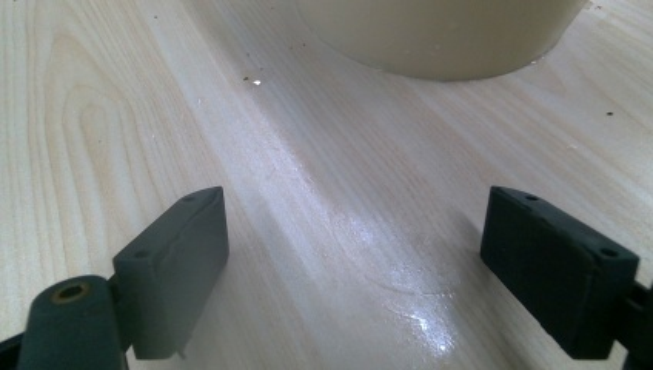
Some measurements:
point (230, 306) z-depth (m) = 0.096
point (499, 333) z-depth (m) = 0.092
point (405, 124) z-depth (m) = 0.128
point (174, 133) z-depth (m) = 0.126
point (54, 131) z-depth (m) = 0.127
point (59, 344) z-depth (m) = 0.046
estimated 3D distance, point (499, 333) to point (59, 344) (m) = 0.099
